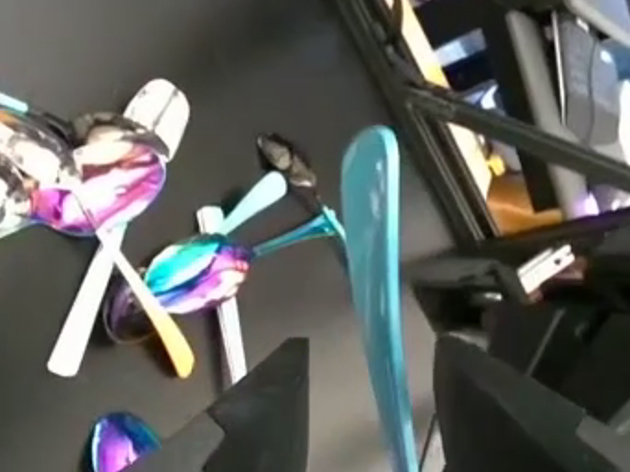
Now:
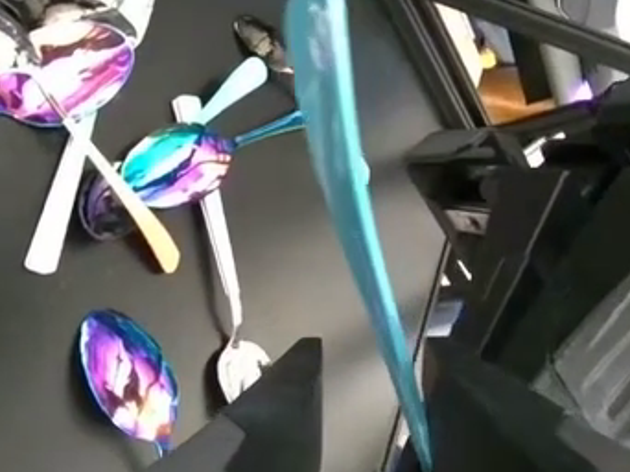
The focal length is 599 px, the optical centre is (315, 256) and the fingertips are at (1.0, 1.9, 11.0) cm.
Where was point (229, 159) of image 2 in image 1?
[247, 267]
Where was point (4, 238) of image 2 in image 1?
[30, 340]
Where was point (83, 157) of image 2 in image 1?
[111, 265]
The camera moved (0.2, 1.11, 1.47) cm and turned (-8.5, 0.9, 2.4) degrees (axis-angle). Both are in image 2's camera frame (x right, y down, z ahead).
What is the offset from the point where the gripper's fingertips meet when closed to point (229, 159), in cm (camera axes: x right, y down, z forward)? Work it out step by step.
Same point in image 1: (247, 267)
Lens distortion: small
Corrected for the turn = (247, 267) rotated by (8.5, -0.9, -2.4) degrees = (236, 181)
Parallax in y = 181 − 159 = 22 px
Pixels from centre = 181 − 256 = -75 px
Depth = (focal length × move down − pixels from centre × move ahead) / parallax = (599 × 1.11 − (-75) × 1.47) / 22 = (664.89 − (-110.25)) / 22 = 775.14 / 22 = 35.2 cm
Right of the camera = (x − centre x) × depth / focal length = (229 − 315) × 35.2 / 599 = -5.1 cm
Down from the camera = (y − centre y) × depth / focal length = (159 − 256) × 35.2 / 599 = -5.7 cm
From the fingertips = (right, down, depth) − fingertips = (-5.1, -5.7, 35.2) − (1.0, 1.9, 11.0) = (-6.1, -7.6, 24.2) cm
Is that point where the fingertips would close? no
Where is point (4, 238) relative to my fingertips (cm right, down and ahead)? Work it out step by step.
Same point in image 1: (30, 340)
Lens distortion: small
Corrected for the turn = (30, 340) rotated by (8.5, -0.9, -2.4) degrees = (24, 263)
Parallax in y = 263 − 238 = 25 px
Pixels from centre = 263 − 256 = 7 px
Depth = (focal length × move down − pixels from centre × move ahead) / parallax = (599 × 1.11 − 7 × 1.47) / 25 = (664.89 − 10.29) / 25 = 654.6 / 25 = 26.2 cm
Right of the camera = (x − centre x) × depth / focal length = (4 − 315) × 26.2 / 599 = -13.6 cm
Down from the camera = (y − centre y) × depth / focal length = (238 − 256) × 26.2 / 599 = -0.8 cm
From the fingertips = (right, down, depth) − fingertips = (-13.6, -0.8, 26.2) − (1.0, 1.9, 11.0) = (-14.6, -2.7, 15.2) cm
Is that point where the fingertips would close? no
